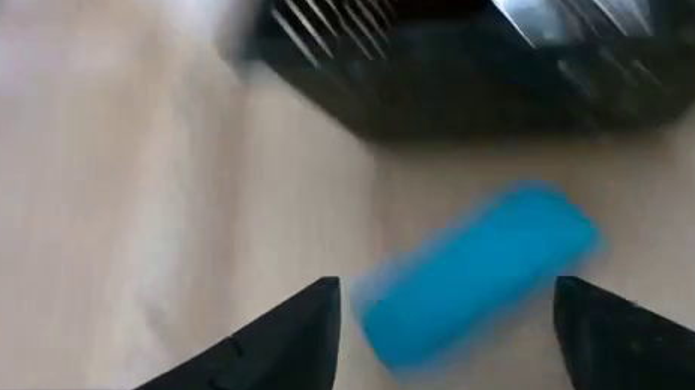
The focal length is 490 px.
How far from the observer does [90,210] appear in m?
0.186

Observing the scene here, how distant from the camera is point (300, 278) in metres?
0.139

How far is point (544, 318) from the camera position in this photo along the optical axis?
0.109 metres

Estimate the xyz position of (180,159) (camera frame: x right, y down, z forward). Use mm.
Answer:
(-59, -12, 182)

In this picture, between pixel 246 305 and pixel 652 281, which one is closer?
pixel 652 281

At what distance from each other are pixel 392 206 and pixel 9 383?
0.432 ft

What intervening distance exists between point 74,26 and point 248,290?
193 millimetres

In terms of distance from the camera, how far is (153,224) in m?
0.171

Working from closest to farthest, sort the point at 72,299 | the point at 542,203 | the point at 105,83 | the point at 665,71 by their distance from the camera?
1. the point at 665,71
2. the point at 542,203
3. the point at 72,299
4. the point at 105,83

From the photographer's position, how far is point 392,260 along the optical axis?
0.428 ft

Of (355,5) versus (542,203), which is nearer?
(542,203)

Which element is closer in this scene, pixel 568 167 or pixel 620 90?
pixel 620 90

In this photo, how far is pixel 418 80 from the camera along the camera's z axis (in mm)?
105

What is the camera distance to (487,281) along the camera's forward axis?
112mm

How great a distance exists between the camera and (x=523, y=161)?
0.426ft

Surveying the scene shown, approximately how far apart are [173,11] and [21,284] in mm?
131

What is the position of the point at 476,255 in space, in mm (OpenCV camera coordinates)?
(32, 15, 115)

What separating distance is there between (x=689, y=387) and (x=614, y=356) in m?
0.018

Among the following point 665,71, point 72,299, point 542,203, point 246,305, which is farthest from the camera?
point 72,299

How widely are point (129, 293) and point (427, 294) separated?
0.323ft

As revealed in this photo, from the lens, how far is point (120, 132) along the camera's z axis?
0.665ft

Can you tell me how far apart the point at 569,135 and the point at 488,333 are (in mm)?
57

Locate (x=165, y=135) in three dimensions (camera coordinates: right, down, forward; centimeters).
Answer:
(-6.7, -2.2, 19.2)
